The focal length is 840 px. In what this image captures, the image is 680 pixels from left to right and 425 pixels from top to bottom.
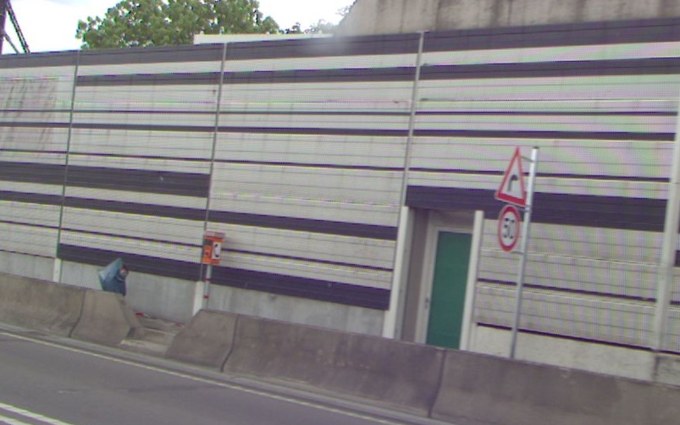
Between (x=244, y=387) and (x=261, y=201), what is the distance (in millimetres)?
3872

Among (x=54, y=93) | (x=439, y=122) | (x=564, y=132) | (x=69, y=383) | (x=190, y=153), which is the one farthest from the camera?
(x=54, y=93)

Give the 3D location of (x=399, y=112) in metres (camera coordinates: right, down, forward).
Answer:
(0.91, -1.44, 12.67)

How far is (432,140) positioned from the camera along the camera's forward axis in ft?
40.1

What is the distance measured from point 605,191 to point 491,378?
2.81 m

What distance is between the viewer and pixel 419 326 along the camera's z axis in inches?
501

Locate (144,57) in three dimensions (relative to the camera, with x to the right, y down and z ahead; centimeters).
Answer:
(-357, -273, 1616)

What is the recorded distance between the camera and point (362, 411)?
400 inches

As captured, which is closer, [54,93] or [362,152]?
[362,152]

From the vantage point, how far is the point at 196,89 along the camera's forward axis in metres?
15.3

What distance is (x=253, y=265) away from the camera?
14057 mm

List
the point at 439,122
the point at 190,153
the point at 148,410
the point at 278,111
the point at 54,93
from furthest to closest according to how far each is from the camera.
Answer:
1. the point at 54,93
2. the point at 190,153
3. the point at 278,111
4. the point at 439,122
5. the point at 148,410

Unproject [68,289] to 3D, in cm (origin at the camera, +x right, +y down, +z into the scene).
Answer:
(-463, 129, 1476)

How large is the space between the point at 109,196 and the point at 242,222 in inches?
136

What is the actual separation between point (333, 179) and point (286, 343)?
280 cm

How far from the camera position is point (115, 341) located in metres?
13.6

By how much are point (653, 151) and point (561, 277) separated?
1923 mm

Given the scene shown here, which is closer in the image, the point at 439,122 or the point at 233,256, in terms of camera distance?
the point at 439,122

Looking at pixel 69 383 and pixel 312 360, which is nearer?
pixel 69 383

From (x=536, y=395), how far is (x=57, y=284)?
914cm

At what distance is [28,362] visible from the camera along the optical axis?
10.9m

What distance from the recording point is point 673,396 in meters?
8.54

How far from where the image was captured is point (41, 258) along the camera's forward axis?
17.5m
